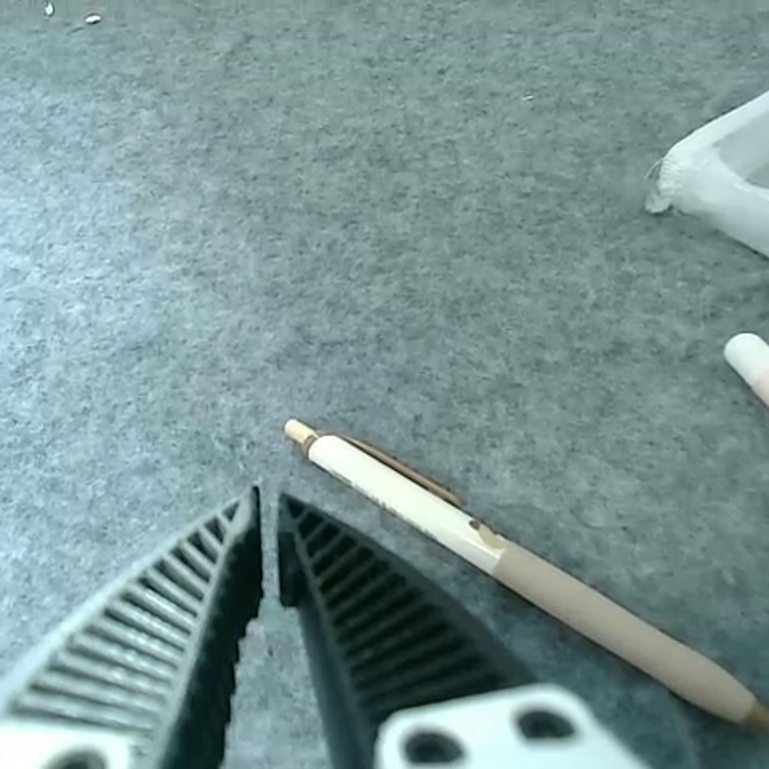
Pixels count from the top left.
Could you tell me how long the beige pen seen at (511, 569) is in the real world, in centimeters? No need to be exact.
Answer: 13 centimeters
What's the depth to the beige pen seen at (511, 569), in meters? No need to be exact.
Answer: 0.17 meters
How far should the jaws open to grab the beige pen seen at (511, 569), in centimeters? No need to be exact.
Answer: 1 centimeter
